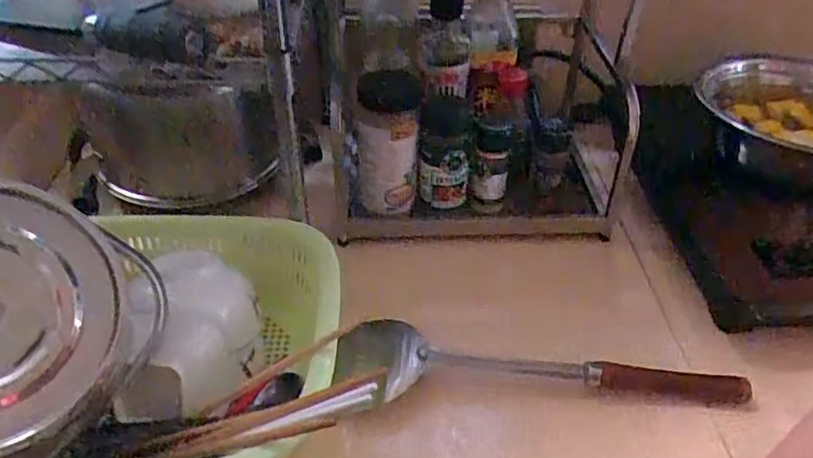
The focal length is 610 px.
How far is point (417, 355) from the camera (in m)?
0.48
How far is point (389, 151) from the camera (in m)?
0.62
